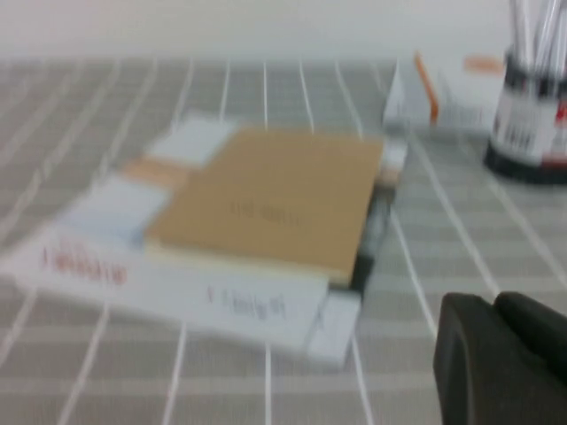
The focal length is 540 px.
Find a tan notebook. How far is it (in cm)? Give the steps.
Location: (275, 199)
Edge pixels: (191, 175), (366, 213)
Apparent size = sqrt((366 - 191)^2 + (213 - 175)^2) = 179 px
Physical size: about 14.6 cm
Distance = focal length * physical size / apparent size = 540 * 14.6 / 179 = 44.0 cm
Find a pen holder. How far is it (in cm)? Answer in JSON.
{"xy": [532, 142], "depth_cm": 44.1}
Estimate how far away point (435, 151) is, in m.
0.50
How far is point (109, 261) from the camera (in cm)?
36.0
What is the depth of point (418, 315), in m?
0.32
